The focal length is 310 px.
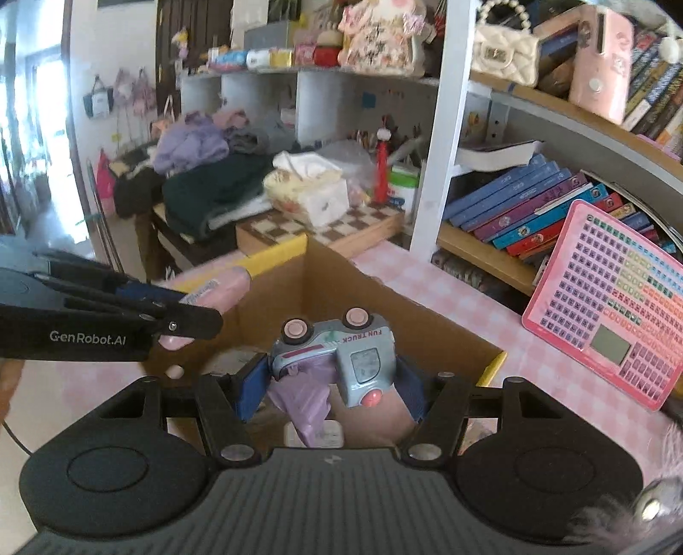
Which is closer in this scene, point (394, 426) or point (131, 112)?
point (394, 426)

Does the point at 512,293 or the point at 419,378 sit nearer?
the point at 419,378

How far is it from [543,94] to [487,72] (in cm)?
8.9

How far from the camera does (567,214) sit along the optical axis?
0.365 metres

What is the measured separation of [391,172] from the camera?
596 millimetres

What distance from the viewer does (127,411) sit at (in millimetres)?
68

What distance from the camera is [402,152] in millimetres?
606

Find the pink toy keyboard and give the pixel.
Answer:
(615, 308)

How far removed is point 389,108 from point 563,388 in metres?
0.767

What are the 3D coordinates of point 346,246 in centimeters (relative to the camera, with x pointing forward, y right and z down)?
(50.3, 2.8, -6.0)

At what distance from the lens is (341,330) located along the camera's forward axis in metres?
0.134

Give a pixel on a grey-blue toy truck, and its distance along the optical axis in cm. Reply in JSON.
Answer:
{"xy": [337, 354], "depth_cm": 12.8}

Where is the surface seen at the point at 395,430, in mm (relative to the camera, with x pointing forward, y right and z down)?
(230, 52, 115)

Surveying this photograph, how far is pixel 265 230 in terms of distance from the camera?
0.487 metres

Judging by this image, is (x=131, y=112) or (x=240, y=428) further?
(x=131, y=112)

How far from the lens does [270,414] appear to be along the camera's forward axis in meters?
0.256

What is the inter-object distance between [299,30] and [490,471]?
1149 mm

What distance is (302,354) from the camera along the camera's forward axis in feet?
0.421

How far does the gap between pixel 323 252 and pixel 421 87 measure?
0.630m
